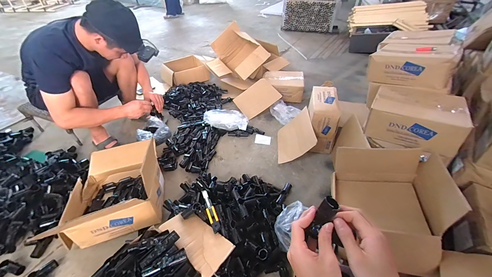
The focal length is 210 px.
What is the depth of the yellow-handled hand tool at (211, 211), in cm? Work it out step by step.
Edges: (203, 190), (218, 231)
True size parallel to the image plane: about 17.3 cm
Size in pixels = sqrt((218 - 203)^2 + (231 - 190)^2) = 44 px
Distance = focal length * true size / size in pixels = 210 * 17.3 / 44 = 82.6 cm
